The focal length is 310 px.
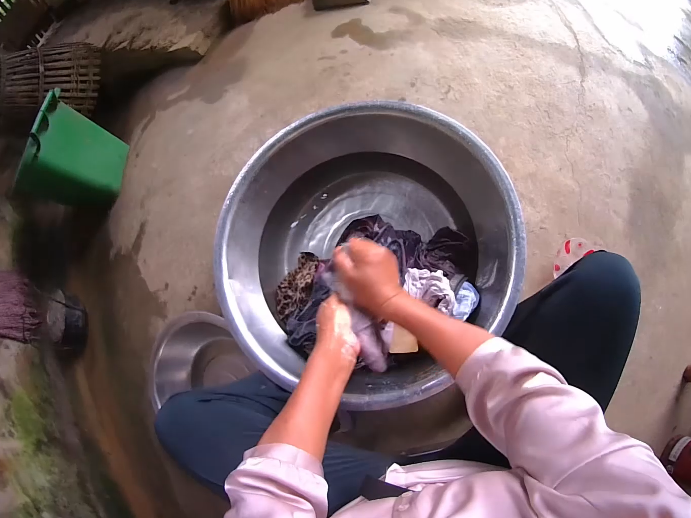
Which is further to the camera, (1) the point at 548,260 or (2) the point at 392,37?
(2) the point at 392,37

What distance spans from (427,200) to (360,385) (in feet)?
1.53

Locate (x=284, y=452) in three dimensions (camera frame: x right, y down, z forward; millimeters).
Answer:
(-75, 223, 308)

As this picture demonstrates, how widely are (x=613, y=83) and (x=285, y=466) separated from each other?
1459 mm

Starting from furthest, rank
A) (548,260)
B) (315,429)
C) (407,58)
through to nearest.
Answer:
(407,58)
(548,260)
(315,429)

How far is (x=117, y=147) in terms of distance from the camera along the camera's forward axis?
1.10m

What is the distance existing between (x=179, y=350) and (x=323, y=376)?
593 mm

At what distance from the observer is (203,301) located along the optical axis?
0.86 metres

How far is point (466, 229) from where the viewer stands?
2.296 ft

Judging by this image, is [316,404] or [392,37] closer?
[316,404]

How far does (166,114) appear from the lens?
1.13 m

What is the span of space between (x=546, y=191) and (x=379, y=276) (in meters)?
0.60

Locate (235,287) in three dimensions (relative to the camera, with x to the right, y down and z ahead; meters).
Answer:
(-0.248, 0.065, 0.674)

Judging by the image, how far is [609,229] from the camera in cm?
63.5

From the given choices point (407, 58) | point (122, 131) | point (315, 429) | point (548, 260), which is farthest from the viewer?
point (122, 131)

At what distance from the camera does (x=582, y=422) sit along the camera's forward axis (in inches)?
7.57

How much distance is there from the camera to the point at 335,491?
0.32m

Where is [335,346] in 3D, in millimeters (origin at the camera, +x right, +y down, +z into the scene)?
(-14, 115, 404)

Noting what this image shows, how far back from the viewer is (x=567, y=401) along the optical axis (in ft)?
0.76

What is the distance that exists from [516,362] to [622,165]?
2.820ft

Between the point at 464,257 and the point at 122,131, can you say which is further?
the point at 122,131

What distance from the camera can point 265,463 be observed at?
28.7 cm

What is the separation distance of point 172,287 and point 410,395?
77.7 cm
